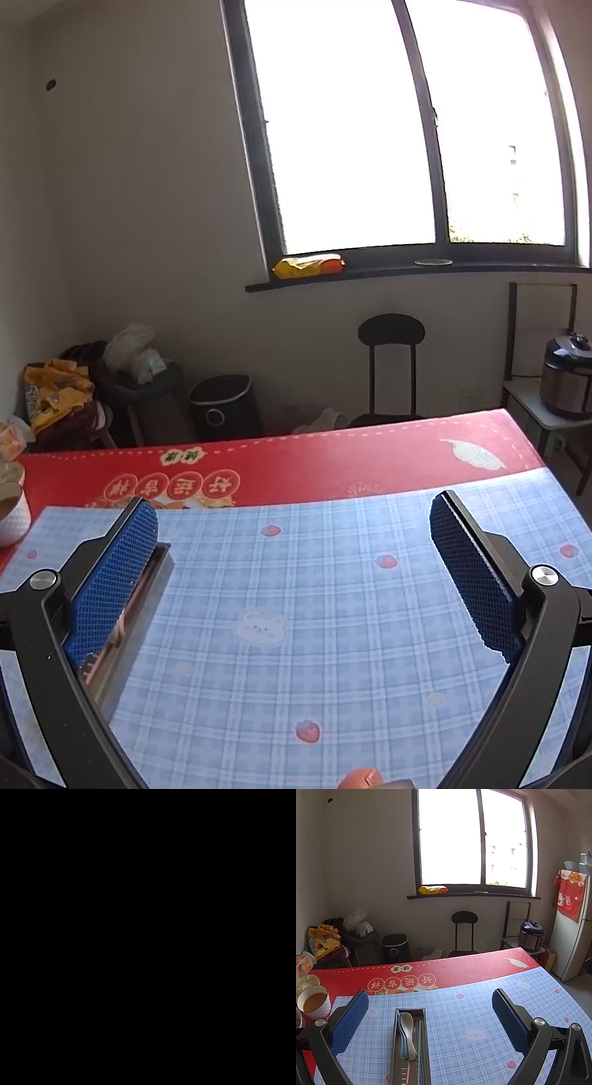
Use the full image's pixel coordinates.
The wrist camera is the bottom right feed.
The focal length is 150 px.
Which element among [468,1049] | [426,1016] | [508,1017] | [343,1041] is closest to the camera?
[343,1041]

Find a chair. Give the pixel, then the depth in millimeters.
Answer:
[464,917], 1394 millimeters

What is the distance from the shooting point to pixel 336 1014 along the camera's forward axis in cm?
6.7

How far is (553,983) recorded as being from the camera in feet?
1.830

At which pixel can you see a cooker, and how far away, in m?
(531, 935), 1.318 m

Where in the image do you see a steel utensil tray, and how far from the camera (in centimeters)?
[425,1052], 30.9 centimeters

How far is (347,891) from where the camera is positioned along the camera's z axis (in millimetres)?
1115

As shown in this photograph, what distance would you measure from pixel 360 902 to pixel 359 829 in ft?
2.240

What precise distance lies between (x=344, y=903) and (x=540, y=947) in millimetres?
1950

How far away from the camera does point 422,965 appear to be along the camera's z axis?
28.05 inches

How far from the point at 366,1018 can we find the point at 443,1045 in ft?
0.883

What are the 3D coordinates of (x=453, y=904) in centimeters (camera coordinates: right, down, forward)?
(8.9, -30.3, 140.2)

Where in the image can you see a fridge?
(577, 930)

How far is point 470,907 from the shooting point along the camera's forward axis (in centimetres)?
145.6

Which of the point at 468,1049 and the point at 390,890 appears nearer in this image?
the point at 468,1049

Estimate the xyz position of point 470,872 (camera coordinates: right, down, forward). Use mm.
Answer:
(279, -670, 1476)

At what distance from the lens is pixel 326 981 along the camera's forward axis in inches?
21.68

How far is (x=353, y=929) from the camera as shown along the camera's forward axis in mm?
1048

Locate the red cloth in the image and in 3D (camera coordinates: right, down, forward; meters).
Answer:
(455, 970), at (0.053, 0.149, 0.681)

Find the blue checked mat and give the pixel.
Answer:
(480, 1017)

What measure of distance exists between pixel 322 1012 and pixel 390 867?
1170 mm

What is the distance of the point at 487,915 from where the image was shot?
1.543m

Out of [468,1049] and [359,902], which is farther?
[359,902]
